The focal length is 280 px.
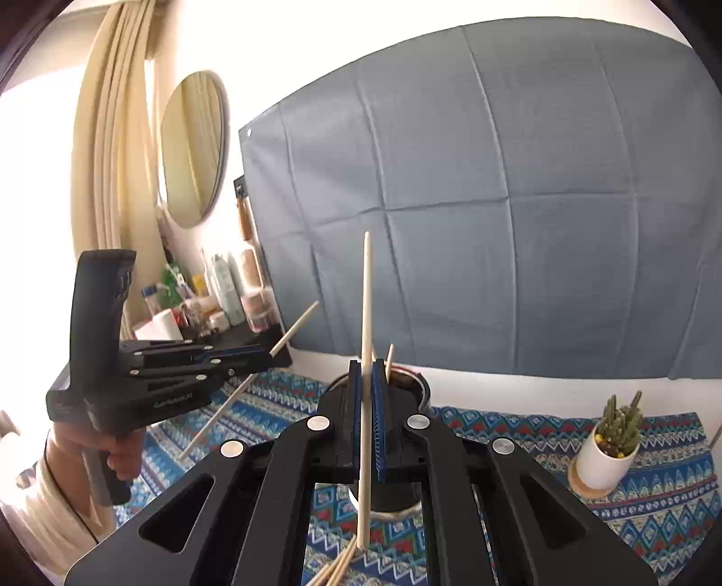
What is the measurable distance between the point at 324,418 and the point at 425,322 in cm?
44.4

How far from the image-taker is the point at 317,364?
731mm

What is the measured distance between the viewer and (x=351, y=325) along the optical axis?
610 mm

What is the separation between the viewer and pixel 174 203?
898mm

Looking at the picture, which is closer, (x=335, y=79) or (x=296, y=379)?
(x=335, y=79)

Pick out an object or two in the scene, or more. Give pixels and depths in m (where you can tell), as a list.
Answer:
- cup [420,383]: 0.261 m
- white pot [603,459]

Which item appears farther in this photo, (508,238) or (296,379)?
(296,379)

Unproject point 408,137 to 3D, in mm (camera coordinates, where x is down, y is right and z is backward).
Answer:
(-265, 79, -392)

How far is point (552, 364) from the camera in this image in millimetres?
388

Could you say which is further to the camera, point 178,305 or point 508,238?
point 178,305

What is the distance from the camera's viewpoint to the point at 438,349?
0.51 m

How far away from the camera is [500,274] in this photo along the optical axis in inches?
15.45

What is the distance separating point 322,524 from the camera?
0.843 feet

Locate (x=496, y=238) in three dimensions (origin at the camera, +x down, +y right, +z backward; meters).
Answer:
(-0.093, 0.207, -0.377)

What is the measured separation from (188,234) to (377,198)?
32.60 inches

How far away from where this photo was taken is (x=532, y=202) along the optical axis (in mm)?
327

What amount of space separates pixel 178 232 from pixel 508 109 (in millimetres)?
1178

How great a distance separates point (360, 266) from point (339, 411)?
461 mm
